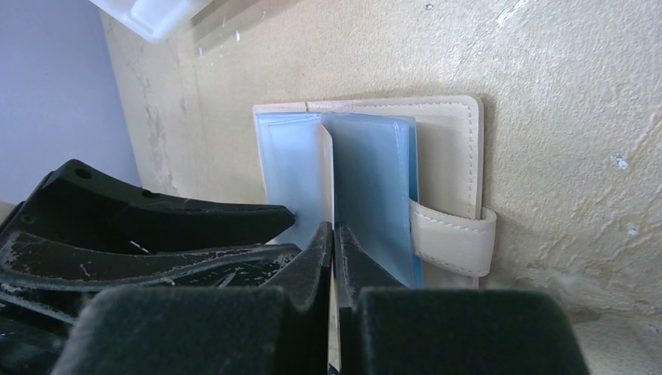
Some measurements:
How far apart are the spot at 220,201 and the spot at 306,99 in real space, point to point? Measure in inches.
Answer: 7.4 inches
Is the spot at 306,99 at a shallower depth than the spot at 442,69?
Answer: no
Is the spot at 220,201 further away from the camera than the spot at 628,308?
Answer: yes
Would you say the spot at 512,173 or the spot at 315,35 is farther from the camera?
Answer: the spot at 315,35
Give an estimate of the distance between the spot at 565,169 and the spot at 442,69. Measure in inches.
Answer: 2.1 inches
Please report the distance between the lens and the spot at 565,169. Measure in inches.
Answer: 4.0 inches
